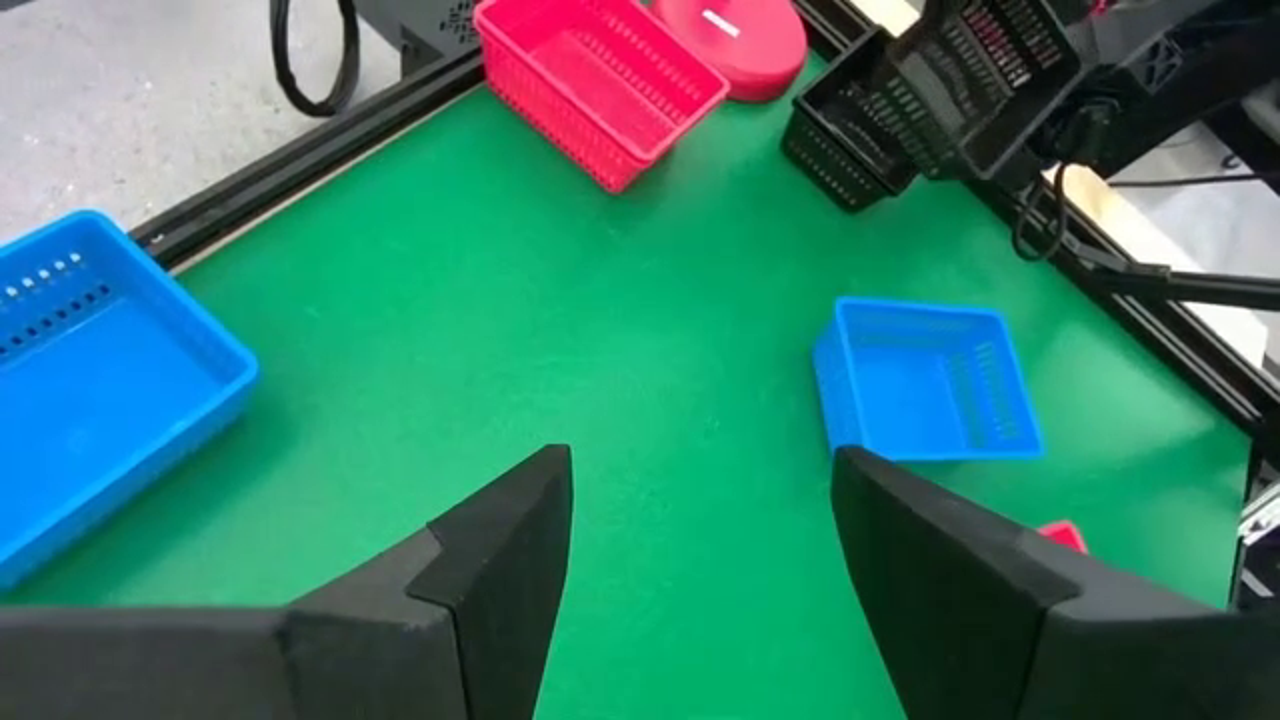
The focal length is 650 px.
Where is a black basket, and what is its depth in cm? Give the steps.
Position in the image: (843, 149)
Edge pixels: (820, 76), (914, 174)
Size in the image = sqrt((914 - 820)^2 + (174 - 76)^2) = 136 px
True size ≈ 11.2 cm
Distance = focal length * true size / size in the image = 650 * 11.2 / 136 = 53.5 cm
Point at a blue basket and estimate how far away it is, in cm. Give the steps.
Position in the image: (923, 391)
Edge pixels: (819, 379), (1021, 379)
Size in the image = 1021 - 819 = 202 px
True size ≈ 15.2 cm
Distance = focal length * true size / size in the image = 650 * 15.2 / 202 = 48.9 cm
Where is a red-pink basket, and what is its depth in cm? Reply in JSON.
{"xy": [589, 67], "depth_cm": 50.6}
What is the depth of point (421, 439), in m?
0.370
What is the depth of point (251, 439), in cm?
34.1
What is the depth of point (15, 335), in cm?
30.3
